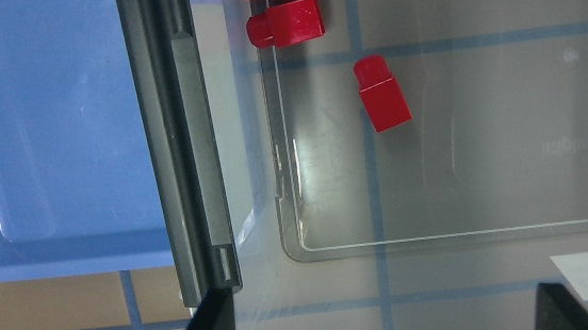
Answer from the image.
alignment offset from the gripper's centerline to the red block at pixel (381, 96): right: 0.016 meters, up: 0.049 meters
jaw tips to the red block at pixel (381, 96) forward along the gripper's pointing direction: 0.234 meters
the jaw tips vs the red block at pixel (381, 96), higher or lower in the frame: lower
